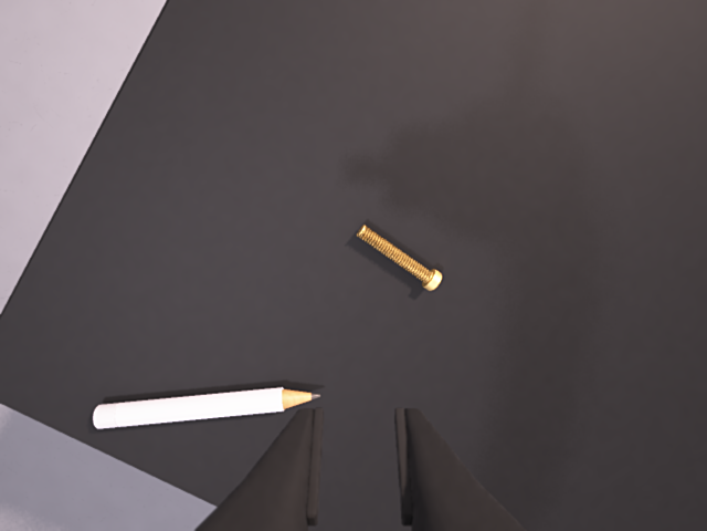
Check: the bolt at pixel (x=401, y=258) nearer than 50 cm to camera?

yes

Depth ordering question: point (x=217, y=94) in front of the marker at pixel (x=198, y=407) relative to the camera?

yes

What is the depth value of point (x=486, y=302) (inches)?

11.5 in

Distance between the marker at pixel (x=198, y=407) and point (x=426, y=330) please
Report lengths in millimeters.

149 mm

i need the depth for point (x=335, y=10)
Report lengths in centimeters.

23.7 cm

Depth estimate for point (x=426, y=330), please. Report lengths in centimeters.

29.5 cm

